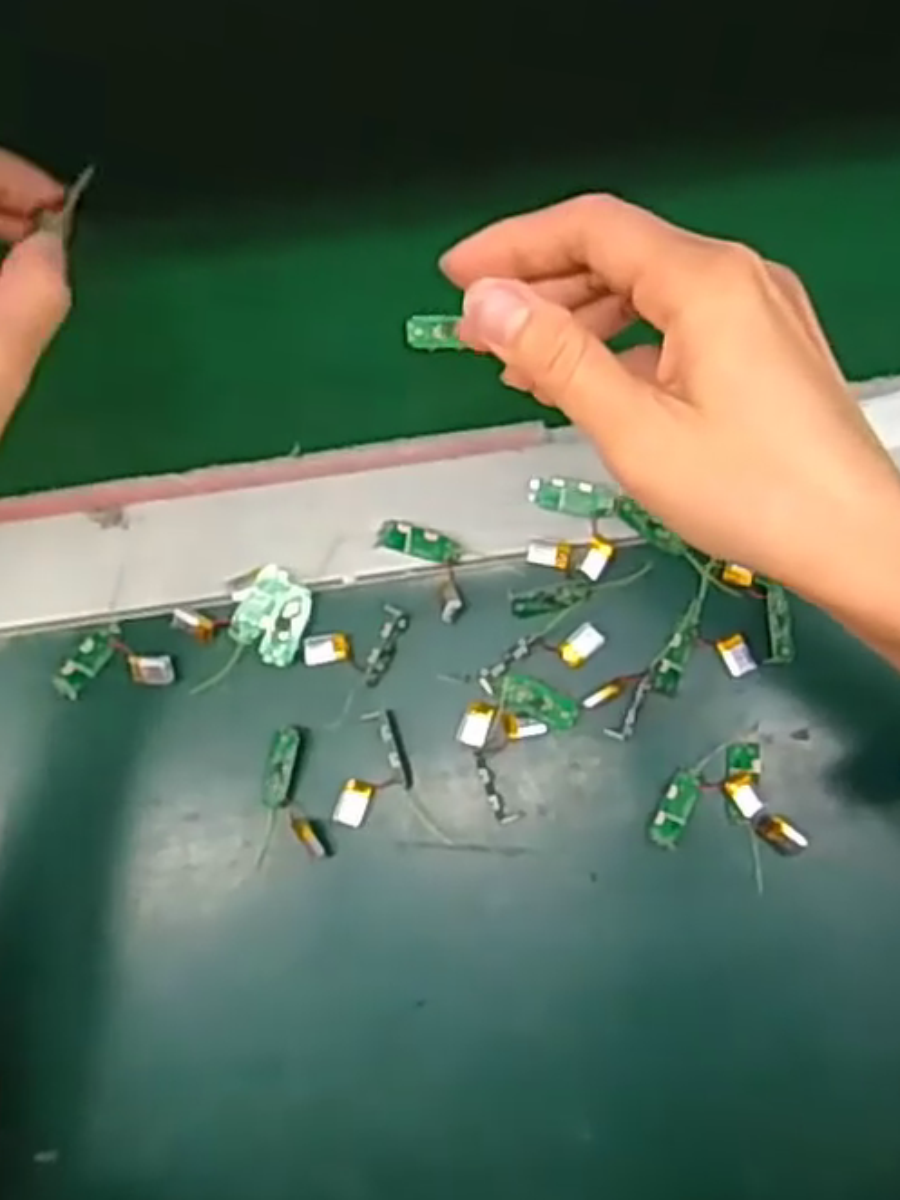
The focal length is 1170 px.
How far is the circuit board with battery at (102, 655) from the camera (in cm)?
41.7
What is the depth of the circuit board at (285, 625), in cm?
41.8
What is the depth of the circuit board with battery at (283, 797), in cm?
41.3
